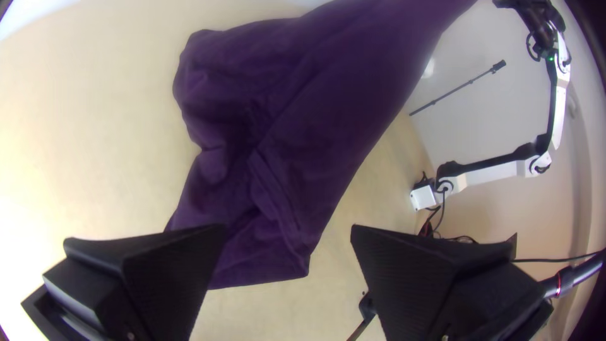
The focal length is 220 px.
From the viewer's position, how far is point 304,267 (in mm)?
265

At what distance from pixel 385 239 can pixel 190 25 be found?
421 mm

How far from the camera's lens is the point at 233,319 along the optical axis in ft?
0.66

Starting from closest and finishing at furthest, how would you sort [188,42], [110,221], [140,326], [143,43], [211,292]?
[140,326]
[110,221]
[211,292]
[143,43]
[188,42]

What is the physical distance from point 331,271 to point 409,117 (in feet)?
2.19

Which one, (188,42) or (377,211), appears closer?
(188,42)

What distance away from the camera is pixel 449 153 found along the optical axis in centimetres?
116.1

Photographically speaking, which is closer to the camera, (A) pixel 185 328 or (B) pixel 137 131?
(A) pixel 185 328

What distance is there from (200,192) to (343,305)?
0.26 metres

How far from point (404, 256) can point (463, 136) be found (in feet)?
4.86

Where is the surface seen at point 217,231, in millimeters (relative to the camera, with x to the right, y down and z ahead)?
(-33, 27, 97)

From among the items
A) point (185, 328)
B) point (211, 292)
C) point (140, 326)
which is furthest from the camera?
point (211, 292)

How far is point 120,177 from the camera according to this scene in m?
0.18

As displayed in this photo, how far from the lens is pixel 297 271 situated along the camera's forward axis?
259 millimetres

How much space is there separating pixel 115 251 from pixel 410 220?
0.56m

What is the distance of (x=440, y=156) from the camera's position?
1215 mm

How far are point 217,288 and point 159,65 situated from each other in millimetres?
301

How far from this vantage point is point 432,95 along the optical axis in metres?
1.10

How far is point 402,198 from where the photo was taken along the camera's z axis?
0.47m

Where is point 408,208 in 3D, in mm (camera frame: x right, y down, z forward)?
(298, 84, 477)

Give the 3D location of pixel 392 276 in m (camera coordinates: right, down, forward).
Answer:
(0.039, 0.038, 0.069)

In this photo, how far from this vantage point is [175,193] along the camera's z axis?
0.703ft

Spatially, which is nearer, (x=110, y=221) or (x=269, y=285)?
(x=110, y=221)
